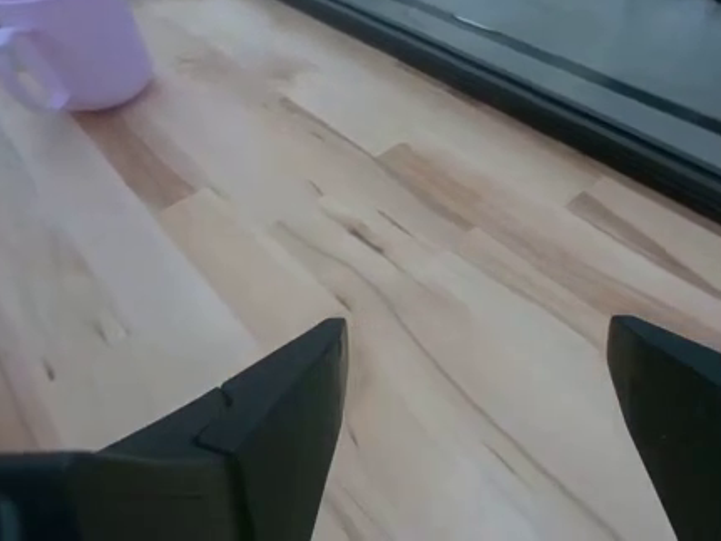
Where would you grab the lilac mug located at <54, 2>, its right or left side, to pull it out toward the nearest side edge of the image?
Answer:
left
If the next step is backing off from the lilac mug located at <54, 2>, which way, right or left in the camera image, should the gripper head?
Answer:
right
